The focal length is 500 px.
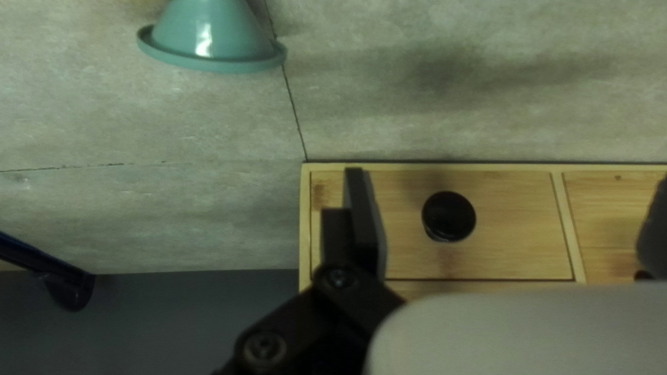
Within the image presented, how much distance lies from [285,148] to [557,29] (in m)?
0.161

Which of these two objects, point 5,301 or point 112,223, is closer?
point 112,223

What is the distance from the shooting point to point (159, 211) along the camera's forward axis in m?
0.415

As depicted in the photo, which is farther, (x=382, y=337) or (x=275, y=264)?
(x=275, y=264)

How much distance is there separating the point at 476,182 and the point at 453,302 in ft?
0.843

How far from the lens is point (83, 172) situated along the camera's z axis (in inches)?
13.31

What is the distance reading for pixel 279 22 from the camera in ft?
0.675

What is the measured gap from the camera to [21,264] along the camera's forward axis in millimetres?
502

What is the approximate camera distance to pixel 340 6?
19.8 centimetres

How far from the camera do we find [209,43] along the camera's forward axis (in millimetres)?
160

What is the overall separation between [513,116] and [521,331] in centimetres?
22.8

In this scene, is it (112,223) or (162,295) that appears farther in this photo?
(162,295)

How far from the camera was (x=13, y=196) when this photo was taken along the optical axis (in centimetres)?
37.6

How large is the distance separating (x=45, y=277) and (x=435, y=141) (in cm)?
45.6

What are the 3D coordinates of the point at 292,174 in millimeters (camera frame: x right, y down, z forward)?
(-29, -9, 350)

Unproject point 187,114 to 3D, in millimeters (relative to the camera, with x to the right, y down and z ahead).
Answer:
(-81, -40, 272)

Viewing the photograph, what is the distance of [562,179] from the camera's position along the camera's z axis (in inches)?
13.12
